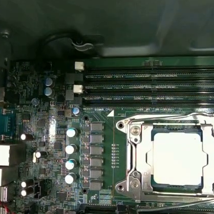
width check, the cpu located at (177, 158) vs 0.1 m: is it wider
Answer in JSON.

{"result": false}

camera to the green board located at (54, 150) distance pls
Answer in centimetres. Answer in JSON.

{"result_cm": 19.0}

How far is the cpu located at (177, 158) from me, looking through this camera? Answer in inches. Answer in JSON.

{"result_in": 6.6}

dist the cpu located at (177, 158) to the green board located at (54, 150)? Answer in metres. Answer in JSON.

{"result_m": 0.109}

